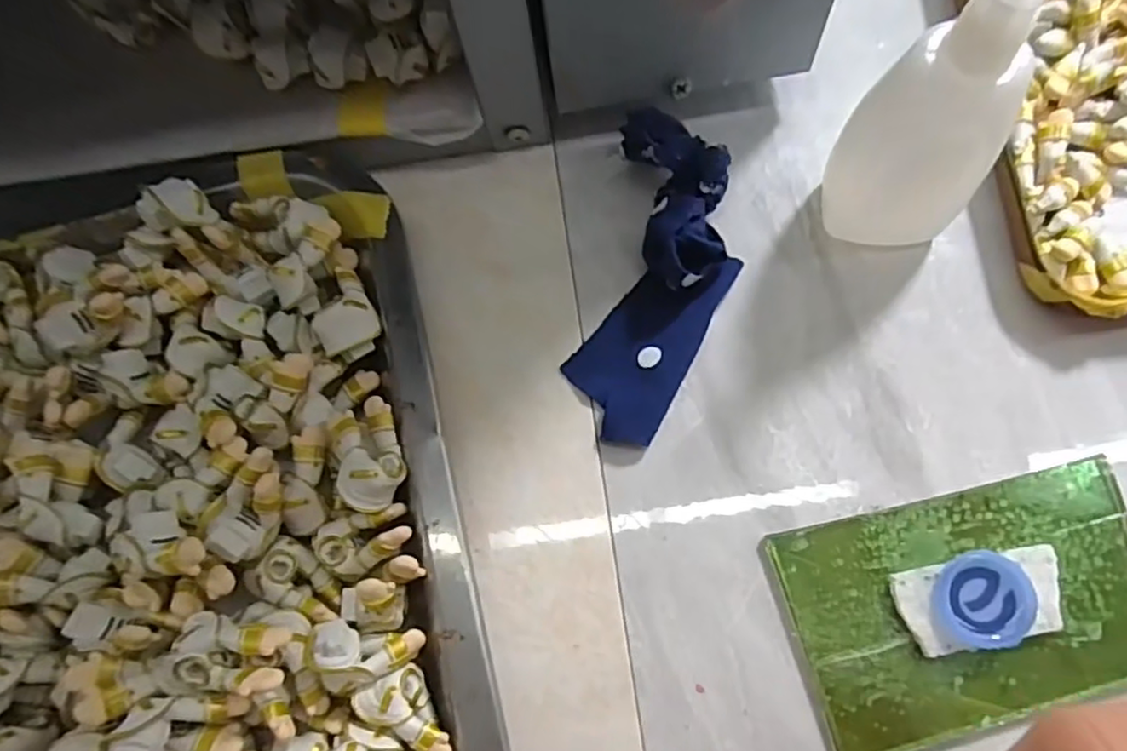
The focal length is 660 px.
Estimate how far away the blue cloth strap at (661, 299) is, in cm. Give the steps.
Edge pixels: (697, 136), (618, 446)
True size: about 10.3 cm
Apparent size = sqrt((697 - 618)^2 + (446 - 136)^2) = 320 px
Depth = focal length * true size / apparent size = 660 * 10.3 / 320 = 21.2 cm
